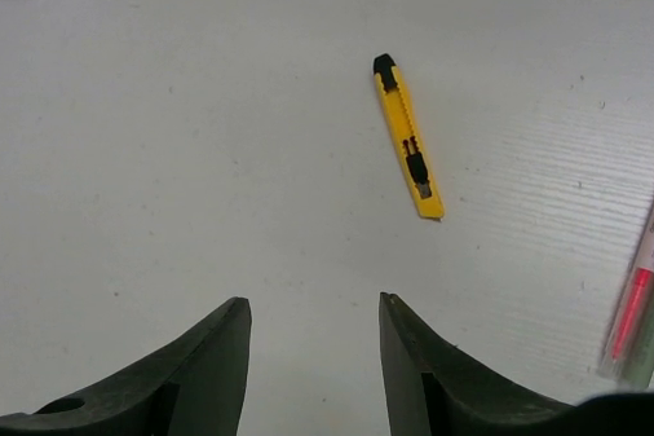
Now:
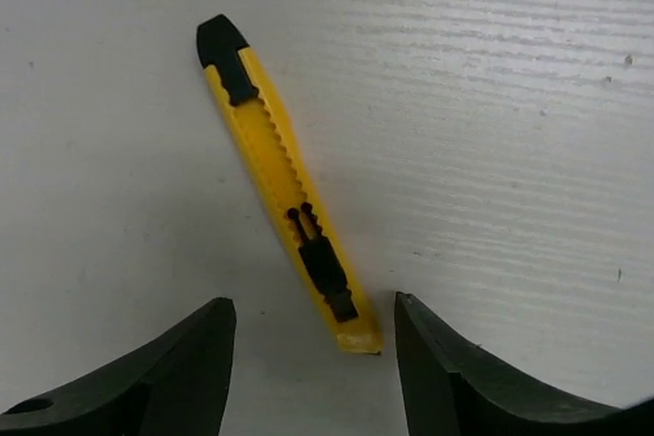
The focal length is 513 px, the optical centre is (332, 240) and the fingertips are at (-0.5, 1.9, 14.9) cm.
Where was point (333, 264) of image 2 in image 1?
[422, 166]
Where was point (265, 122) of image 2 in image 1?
[399, 101]
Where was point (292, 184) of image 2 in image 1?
[408, 130]
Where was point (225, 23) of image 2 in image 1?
[387, 57]
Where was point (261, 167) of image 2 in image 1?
[395, 124]
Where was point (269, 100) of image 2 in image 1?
[402, 89]
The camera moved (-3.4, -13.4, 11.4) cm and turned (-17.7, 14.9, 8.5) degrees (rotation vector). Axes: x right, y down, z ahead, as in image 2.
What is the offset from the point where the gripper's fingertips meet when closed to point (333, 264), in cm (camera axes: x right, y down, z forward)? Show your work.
In image 1: (422, 166)
Lens distortion: small
With the camera's turn undone = (422, 166) rotated by (17.7, -14.9, -8.5) degrees = (264, -12)
Shift in y = -12 - 264 = -276 px
Pixels from centre = -12 - 240 = -252 px
Depth = (focal length * move down - pixels from centre * move ahead) / shift = (513 * (-13.4) - (-252) * 11.4) / (-276) = (-6874.2 - (-2872.8)) / (-276) = -4001.4 / (-276) = 14.5 cm
Right of the camera = (x - centre x) * depth / focal length = (333 - 332) * 14.5 / 513 = 0.0 cm
Down from the camera = (y - centre y) * depth / focal length = (264 - 240) * 14.5 / 513 = 0.7 cm
Offset = (right, down, depth) - fingertips = (0.0, 0.7, 14.5) - (-0.5, 1.9, 14.9) = (0.5, -1.2, -0.4) cm
Is that point where the fingertips would close? maybe
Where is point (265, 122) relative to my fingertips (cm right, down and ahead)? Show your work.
In image 1: (399, 101)
Lens distortion: small
With the camera's turn undone = (399, 101) rotated by (17.7, -14.9, -8.5) degrees = (226, -93)
Shift in y = -93 - 122 = -215 px
Pixels from centre = -93 - 240 = -333 px
Depth = (focal length * move down - pixels from centre * move ahead) / shift = (513 * (-13.4) - (-333) * 11.4) / (-215) = (-6874.2 - (-3796.2)) / (-215) = -3078 / (-215) = 14.3 cm
Right of the camera = (x - centre x) * depth / focal length = (265 - 332) * 14.3 / 513 = -1.9 cm
Down from the camera = (y - centre y) * depth / focal length = (122 - 240) * 14.3 / 513 = -3.3 cm
Offset = (right, down, depth) - fingertips = (-1.9, -3.3, 14.3) - (-0.5, 1.9, 14.9) = (-1.4, -5.2, -0.6) cm
Is that point where the fingertips would close? no
